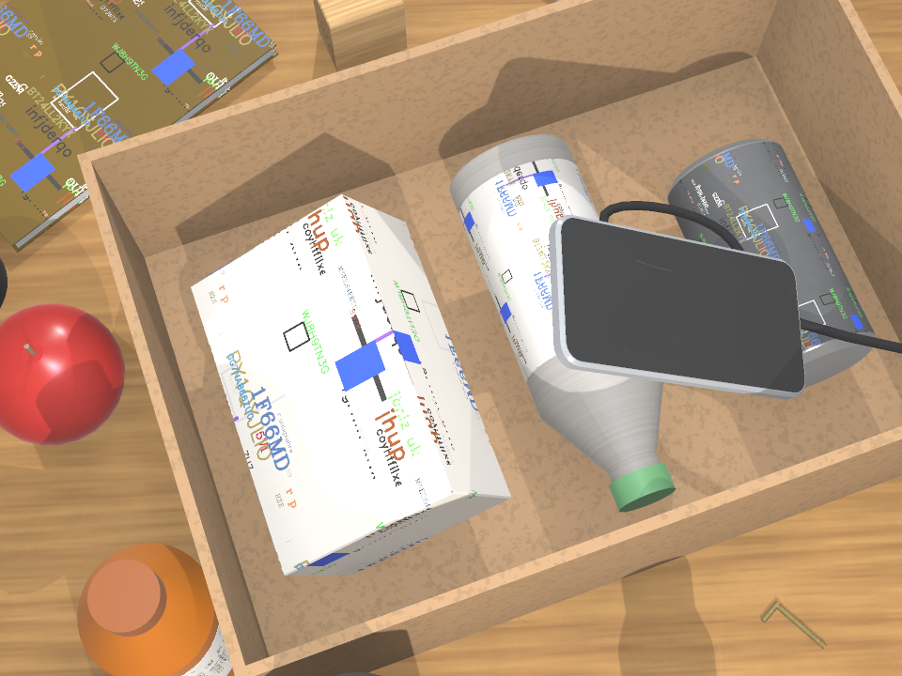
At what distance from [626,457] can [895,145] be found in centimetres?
20.1

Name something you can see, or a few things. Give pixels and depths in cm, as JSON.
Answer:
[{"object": "block", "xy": [361, 29], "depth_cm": 77.7}, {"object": "phone", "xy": [674, 310], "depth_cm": 63.0}]

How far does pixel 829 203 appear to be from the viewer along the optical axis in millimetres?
775

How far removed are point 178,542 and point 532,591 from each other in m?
0.196

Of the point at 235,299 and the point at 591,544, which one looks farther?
the point at 235,299

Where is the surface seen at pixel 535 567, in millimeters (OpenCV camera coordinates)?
(36, 98, 591)

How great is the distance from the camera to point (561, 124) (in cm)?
79.3

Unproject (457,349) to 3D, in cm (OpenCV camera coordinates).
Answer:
(0.3, 0.6, 74.8)

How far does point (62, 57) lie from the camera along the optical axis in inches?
31.60

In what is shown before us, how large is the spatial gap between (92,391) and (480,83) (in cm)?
25.3

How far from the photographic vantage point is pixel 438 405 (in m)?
0.649

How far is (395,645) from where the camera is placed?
64.0 centimetres

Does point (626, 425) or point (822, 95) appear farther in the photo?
point (822, 95)

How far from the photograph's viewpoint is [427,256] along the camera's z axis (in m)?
0.766

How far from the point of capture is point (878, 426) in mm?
731

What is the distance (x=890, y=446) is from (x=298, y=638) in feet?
0.989

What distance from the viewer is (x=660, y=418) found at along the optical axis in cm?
73.4

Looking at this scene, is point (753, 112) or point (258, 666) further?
point (753, 112)
